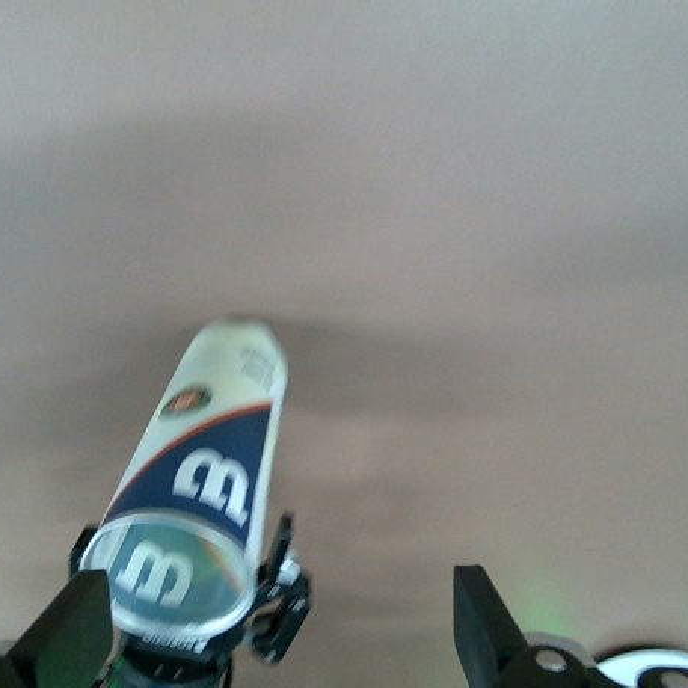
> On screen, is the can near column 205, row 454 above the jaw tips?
yes
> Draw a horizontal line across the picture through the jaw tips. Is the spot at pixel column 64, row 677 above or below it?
below
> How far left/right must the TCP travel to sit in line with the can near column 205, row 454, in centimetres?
4.3 centimetres left
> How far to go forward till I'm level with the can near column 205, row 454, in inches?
approximately 4.6 inches
